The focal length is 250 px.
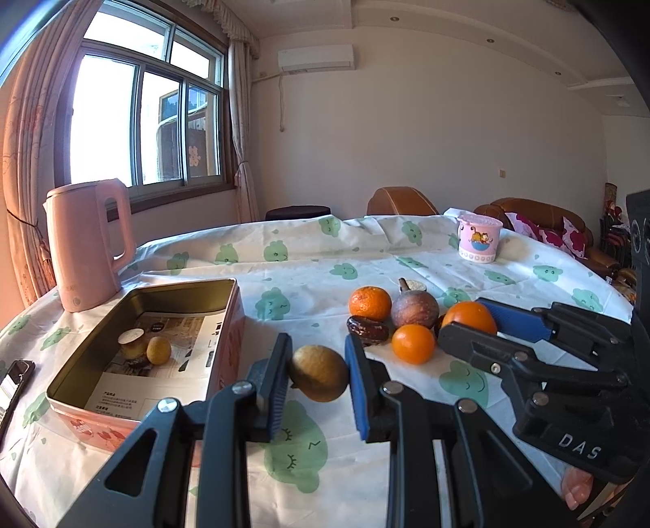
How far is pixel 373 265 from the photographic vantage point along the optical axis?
0.419 metres

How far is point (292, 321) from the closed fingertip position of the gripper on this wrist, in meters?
0.142

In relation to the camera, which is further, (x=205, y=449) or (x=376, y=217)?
(x=376, y=217)

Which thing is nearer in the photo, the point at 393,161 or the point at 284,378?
the point at 284,378

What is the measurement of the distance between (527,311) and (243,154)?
97.66 inches

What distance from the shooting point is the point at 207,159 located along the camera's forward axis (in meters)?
1.941

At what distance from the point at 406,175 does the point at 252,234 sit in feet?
7.639

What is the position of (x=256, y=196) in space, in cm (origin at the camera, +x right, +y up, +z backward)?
(-66.7, 88.0, -254.0)

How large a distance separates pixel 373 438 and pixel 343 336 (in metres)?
0.176

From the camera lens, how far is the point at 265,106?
2.172 metres

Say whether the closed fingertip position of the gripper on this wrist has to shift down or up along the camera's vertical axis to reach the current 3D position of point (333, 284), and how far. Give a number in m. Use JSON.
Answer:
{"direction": "up", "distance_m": 0.025}

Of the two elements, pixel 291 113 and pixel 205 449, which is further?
pixel 291 113

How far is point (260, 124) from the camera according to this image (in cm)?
226.0

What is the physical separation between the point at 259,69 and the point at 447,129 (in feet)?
7.059

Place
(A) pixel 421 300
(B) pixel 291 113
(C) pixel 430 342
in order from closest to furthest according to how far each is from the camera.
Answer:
(C) pixel 430 342 < (A) pixel 421 300 < (B) pixel 291 113

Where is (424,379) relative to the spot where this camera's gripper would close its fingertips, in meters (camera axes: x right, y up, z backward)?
(0.088, -0.049, -0.049)

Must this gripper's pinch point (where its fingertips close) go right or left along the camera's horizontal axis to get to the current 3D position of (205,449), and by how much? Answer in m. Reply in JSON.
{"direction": "left", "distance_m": 0.029}

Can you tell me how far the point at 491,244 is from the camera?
402 mm

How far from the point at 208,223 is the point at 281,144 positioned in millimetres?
1193

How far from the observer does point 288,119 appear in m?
2.215

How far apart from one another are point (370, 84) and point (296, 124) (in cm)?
91.1

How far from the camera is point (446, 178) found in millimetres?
2236

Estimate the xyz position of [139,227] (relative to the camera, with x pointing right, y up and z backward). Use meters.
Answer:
(-1.011, 0.287, -1.119)

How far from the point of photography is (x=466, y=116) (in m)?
1.909

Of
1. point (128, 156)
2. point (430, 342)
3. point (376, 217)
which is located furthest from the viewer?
point (128, 156)

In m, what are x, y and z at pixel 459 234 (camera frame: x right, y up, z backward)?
(0.299, 0.091, -0.458)

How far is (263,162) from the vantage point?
2.419 m
